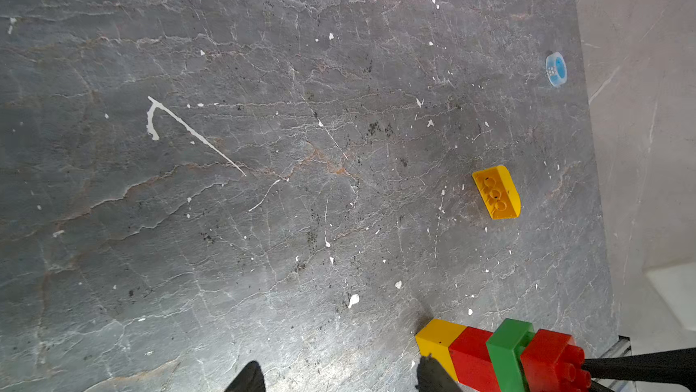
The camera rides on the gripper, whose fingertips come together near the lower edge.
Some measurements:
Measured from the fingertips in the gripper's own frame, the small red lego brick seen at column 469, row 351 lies 10 centimetres to the right, 9 centimetres down and 9 centimetres forward.
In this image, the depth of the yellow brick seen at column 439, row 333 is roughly 25 centimetres.
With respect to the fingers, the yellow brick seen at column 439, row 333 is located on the right.
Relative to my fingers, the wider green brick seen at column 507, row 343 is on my right.
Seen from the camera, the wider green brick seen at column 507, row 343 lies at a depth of 19 centimetres.
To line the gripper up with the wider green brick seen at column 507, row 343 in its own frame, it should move 11 centimetres to the right and 6 centimetres down.
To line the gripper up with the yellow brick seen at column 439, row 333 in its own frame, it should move 9 centimetres to the right and 11 centimetres down.
